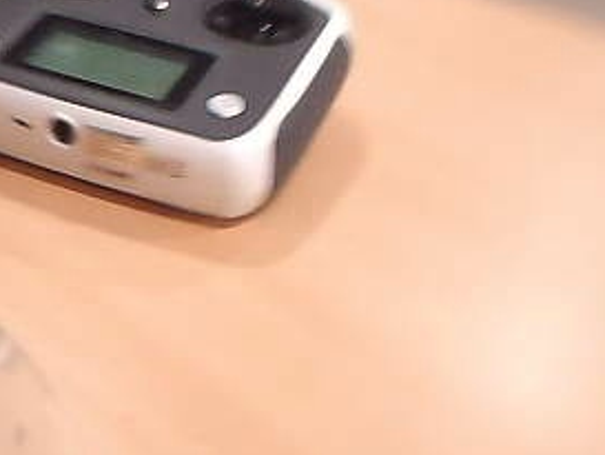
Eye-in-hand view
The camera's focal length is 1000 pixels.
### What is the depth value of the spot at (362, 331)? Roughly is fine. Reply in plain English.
The z-distance from the camera to the spot at (362, 331) is 37 centimeters.

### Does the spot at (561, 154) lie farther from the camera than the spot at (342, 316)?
Yes.

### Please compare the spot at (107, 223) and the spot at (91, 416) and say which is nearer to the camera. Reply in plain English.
Between the spot at (107, 223) and the spot at (91, 416), the one more in the foreground is the spot at (91, 416).

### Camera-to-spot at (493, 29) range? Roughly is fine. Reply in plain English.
The spot at (493, 29) is at a depth of 62 centimeters.

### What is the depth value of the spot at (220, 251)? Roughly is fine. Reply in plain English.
The estimated depth of the spot at (220, 251) from the camera is 40 centimeters.

